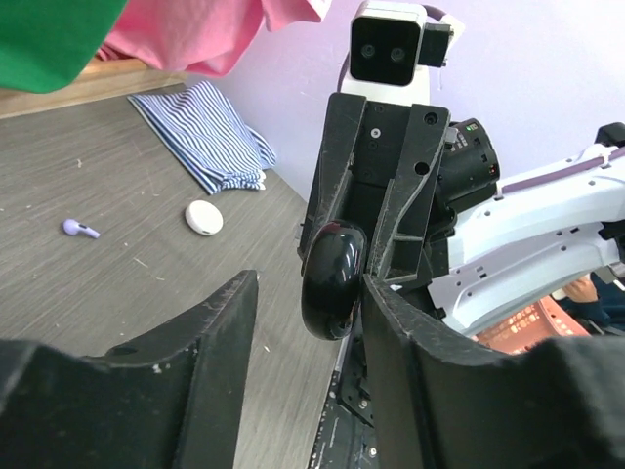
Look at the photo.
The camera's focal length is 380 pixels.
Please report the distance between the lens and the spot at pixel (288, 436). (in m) Approximately 0.39 m.
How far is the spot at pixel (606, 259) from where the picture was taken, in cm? Approximately 39 cm.
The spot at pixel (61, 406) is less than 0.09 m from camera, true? Yes.
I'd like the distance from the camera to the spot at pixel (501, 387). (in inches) Approximately 2 in.
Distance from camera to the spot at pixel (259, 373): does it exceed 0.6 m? No.
